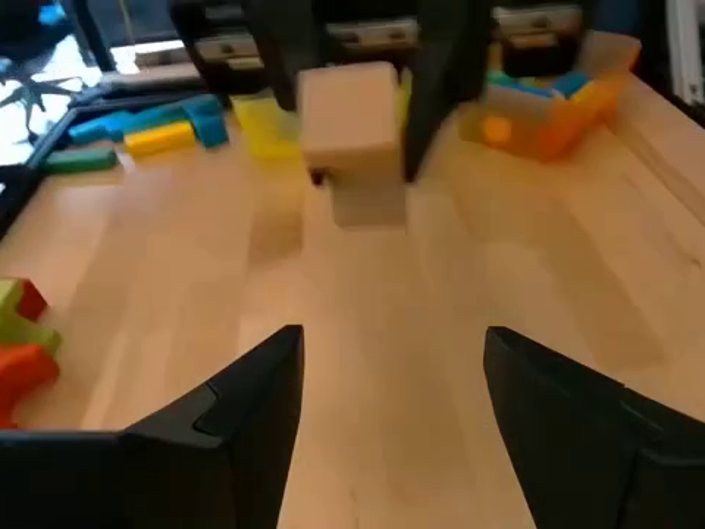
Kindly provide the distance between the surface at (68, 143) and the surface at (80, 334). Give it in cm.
32.8 cm

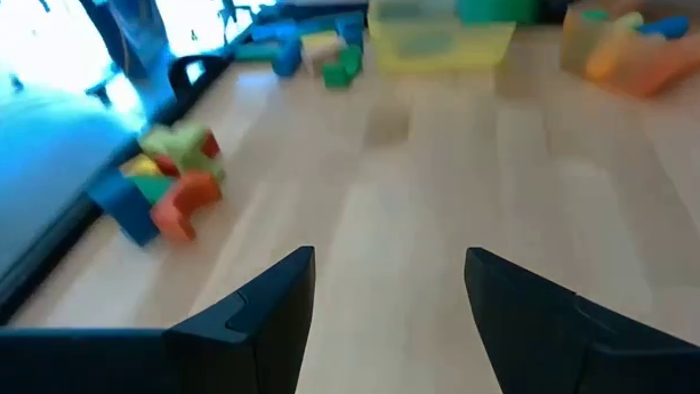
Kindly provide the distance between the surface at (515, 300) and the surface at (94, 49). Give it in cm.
378.5 cm

